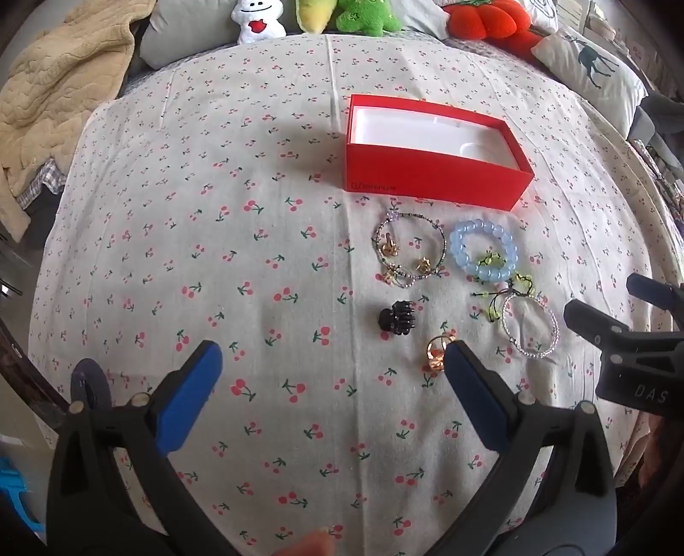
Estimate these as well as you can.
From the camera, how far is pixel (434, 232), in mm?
215mm.
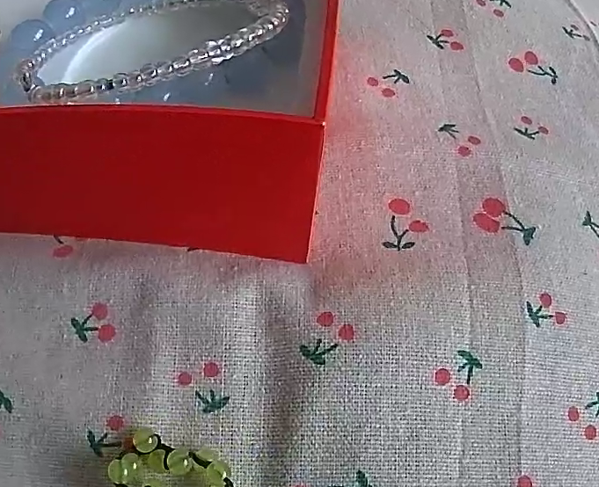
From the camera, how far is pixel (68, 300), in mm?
131mm.
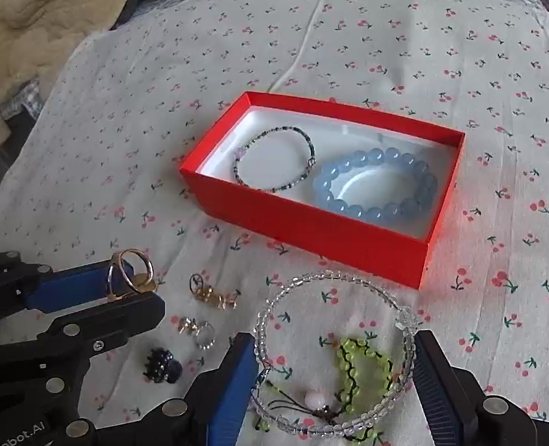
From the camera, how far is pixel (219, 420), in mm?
71mm.
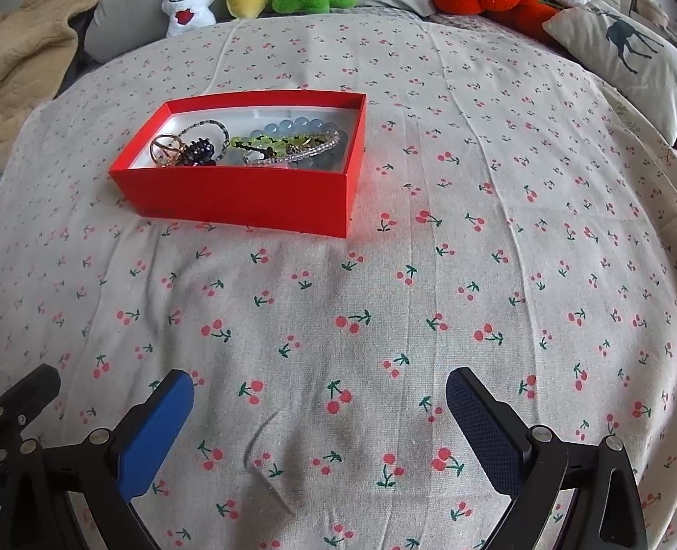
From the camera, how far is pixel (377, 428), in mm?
134mm.
